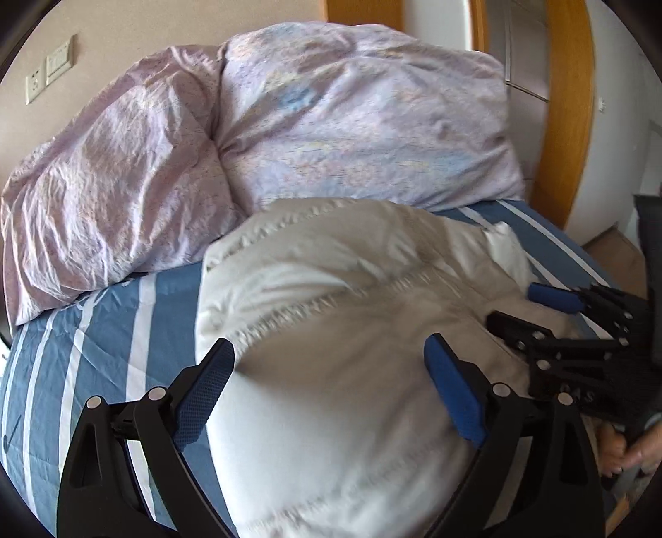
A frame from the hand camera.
I want to know how far the surface at (212,380) is from the camera. Roughly is fine.
Answer: ~0.08 m
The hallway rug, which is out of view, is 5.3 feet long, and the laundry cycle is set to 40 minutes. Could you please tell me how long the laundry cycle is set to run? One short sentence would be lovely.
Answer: The laundry cycle is set to run for 40 minutes.
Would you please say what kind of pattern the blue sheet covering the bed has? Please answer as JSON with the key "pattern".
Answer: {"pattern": "white stripes"}
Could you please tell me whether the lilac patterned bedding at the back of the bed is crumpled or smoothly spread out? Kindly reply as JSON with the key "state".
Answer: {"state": "crumpled"}
Depth to the crumpled lilac duvet at (331,124), please. Roughly is fine.
Answer: ~0.31 m
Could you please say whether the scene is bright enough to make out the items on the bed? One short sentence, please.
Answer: Yes, the scene is lit well enough to make out the items on the bed clearly.
